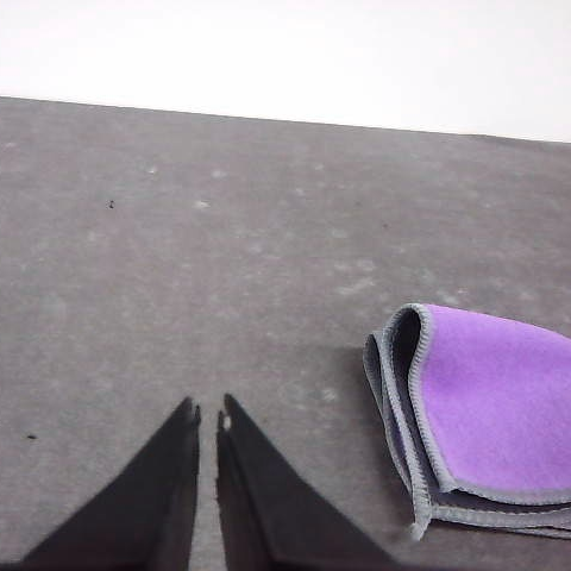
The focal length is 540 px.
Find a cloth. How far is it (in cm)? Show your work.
Location: (495, 415)
Endpoints: (467, 311), (467, 525)
Size in the image = 525 - 311 = 214 px
True size ≈ 10.4 cm
Distance = focal length · true size / size in the image = 540 · 10.4 / 214 = 26.2 cm
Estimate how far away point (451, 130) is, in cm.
72.7
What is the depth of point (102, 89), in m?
0.689
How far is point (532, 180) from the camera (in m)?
0.605
